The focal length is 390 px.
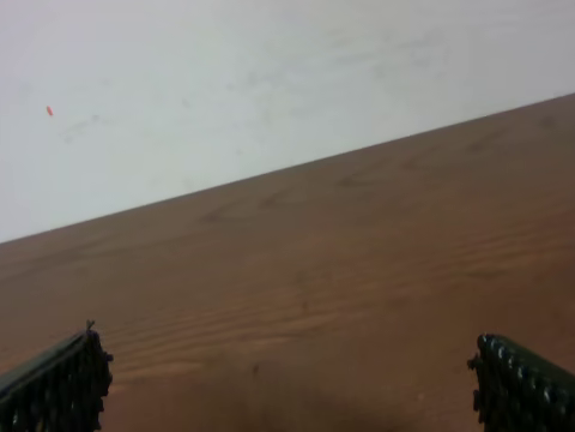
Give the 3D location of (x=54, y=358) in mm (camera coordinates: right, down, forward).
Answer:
(-46, 28, 78)

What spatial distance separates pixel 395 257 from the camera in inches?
15.15

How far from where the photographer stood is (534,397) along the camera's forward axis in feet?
0.243

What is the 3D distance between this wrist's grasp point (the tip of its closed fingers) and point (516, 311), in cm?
27.4

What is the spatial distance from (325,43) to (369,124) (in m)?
0.142

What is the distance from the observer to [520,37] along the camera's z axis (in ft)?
2.018

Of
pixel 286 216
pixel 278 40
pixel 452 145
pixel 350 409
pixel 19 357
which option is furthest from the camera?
pixel 452 145

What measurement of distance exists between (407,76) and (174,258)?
1.436 feet

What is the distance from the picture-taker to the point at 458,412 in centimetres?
24.3

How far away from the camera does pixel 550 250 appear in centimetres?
34.8

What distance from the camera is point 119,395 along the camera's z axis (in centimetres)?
30.9

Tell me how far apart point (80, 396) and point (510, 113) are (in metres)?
0.733

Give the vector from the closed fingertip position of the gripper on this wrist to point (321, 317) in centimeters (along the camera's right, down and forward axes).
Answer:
(2.7, 5.4, 24.2)

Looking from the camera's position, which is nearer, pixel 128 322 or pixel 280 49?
pixel 128 322

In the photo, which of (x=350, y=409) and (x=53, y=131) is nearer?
(x=350, y=409)

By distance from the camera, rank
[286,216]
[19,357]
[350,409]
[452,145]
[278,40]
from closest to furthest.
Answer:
[350,409] → [19,357] → [286,216] → [278,40] → [452,145]

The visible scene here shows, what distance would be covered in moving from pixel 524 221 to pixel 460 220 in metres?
0.061

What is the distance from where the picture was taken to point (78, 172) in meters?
0.571

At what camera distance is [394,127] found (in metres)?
0.631

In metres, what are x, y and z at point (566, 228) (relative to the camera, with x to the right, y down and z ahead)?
(0.273, 0.012, 0.370)

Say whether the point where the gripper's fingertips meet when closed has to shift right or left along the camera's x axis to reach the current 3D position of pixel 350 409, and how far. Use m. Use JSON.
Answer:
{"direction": "right", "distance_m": 0.040}

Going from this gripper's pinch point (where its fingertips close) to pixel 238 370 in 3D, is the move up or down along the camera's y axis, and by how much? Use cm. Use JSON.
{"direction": "down", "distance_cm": 8.7}

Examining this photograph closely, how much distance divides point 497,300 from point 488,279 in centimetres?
2.6

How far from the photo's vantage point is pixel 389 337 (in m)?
0.303

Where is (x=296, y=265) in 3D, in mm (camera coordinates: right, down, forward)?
(10, 52, 406)

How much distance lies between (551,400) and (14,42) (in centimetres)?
62.3

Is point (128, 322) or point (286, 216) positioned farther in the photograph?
point (286, 216)
